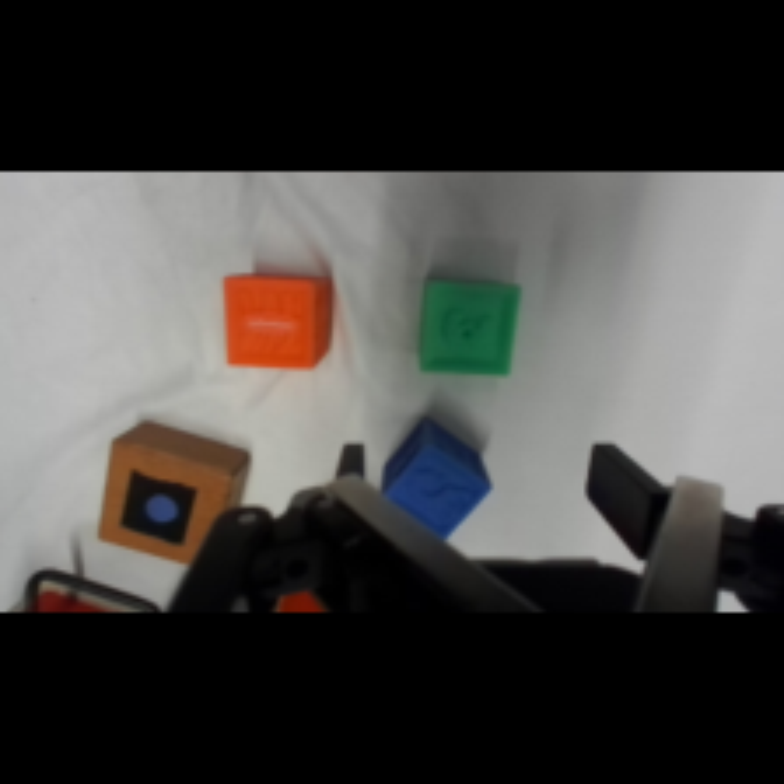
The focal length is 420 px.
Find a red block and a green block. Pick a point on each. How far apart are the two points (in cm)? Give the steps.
Red block: pixel (278, 320), depth ~ 25.7 cm
Green block: pixel (467, 327), depth ~ 25.8 cm
Difference across the image ~ 11.5 cm
Depth difference = 25.8 - 25.7 = 0.1 cm
Total distance = sqrt(difference across the image**2 + depth difference**2) = sqrt(11.5**2 + 0.1**2) = 11.5 cm
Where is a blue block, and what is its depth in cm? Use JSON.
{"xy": [435, 477], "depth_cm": 28.4}
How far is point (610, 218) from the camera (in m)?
0.28
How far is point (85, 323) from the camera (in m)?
0.31
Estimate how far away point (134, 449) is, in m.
0.30
